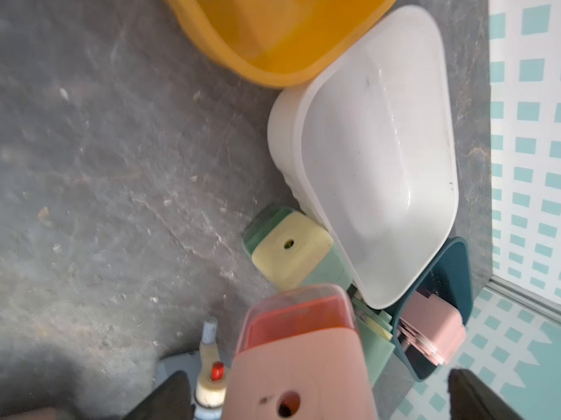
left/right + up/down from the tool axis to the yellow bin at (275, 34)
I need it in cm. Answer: 2.9 centimeters left / 11.7 centimeters up.
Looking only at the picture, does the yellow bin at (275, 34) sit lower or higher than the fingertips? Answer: Higher.
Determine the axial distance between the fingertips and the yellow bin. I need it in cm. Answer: About 17.9 centimeters.
